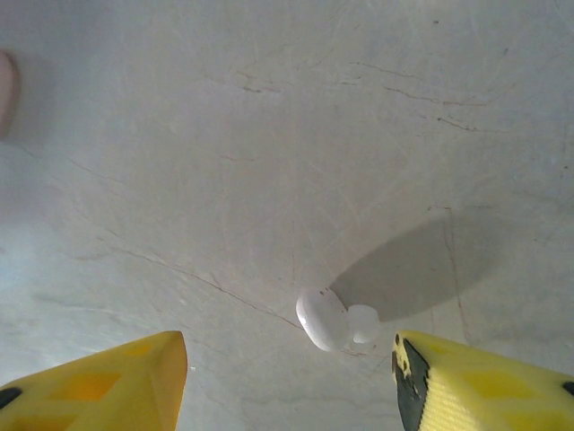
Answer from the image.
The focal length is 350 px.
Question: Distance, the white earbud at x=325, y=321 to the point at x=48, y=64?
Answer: 19.0 centimeters

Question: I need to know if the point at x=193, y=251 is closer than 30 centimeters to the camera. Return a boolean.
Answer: true

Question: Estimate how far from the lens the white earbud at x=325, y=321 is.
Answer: 12.2 centimeters

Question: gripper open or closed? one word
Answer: Open

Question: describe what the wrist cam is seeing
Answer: A small glossy white object that looks like an earbud lies on a scratched pale grey surface, casting a soft shadow. Two yellow gripper fingers come in from the bottom corners, and part of a pinkish rounded object shows at the left edge.

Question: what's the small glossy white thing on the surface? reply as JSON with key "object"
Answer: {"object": "earbud"}

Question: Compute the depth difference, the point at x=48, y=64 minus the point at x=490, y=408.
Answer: 12.7 centimeters

